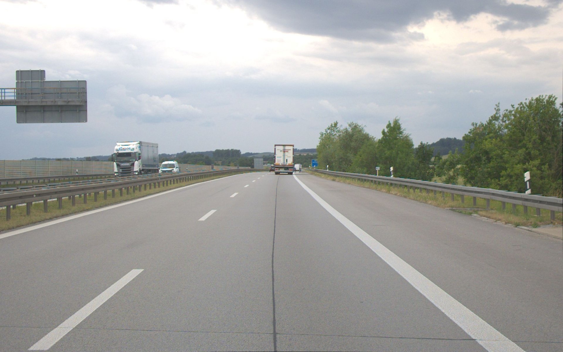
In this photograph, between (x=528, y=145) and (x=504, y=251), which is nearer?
(x=504, y=251)

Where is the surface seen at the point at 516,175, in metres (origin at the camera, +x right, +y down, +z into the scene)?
(9.94, 0.12, 42.20)

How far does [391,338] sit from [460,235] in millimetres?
12740

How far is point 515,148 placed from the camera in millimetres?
42016

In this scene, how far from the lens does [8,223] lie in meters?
22.8

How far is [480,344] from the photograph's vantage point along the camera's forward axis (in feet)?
27.7

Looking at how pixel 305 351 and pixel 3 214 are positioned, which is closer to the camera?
pixel 305 351

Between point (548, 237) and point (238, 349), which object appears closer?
point (238, 349)

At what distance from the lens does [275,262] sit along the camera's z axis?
15.0 metres

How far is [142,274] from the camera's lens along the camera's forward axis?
525 inches

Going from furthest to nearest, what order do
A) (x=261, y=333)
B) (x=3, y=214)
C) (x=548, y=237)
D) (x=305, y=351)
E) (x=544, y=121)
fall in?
1. (x=544, y=121)
2. (x=3, y=214)
3. (x=548, y=237)
4. (x=261, y=333)
5. (x=305, y=351)

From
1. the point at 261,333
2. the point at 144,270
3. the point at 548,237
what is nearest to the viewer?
the point at 261,333

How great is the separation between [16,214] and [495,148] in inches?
940

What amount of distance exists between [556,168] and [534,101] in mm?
4289

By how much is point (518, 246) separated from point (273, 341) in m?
10.9

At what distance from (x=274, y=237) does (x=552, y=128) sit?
1011 inches

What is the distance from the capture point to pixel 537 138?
41.7 meters

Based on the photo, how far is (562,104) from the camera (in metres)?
42.7

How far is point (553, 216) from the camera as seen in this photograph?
2544 centimetres

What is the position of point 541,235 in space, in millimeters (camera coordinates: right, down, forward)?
(5466, 1311, 20977)

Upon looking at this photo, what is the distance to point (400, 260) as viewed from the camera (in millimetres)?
15613

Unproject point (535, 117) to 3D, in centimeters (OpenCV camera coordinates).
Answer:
(1076, -228, 4230)

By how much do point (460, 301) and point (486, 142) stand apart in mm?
33654
